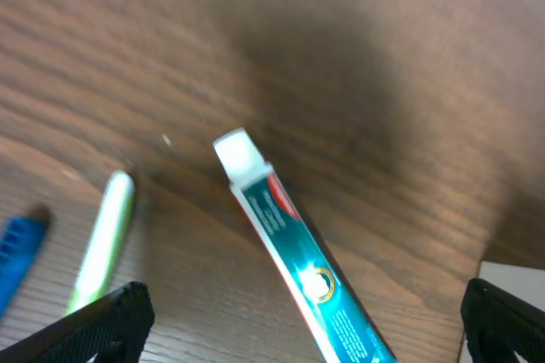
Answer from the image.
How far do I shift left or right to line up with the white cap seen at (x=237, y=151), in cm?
Left 2.6 centimetres
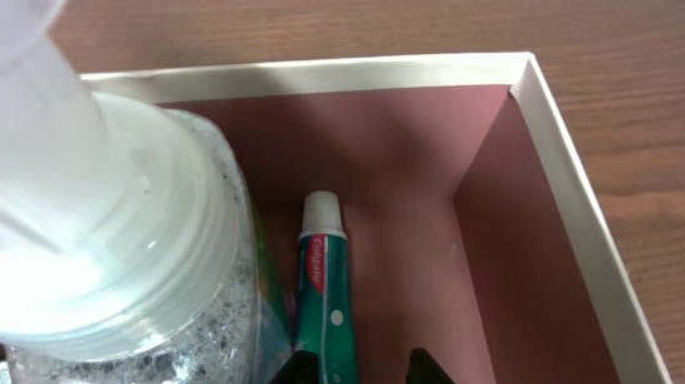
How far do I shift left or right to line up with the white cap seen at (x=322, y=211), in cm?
Left 1.3 centimetres
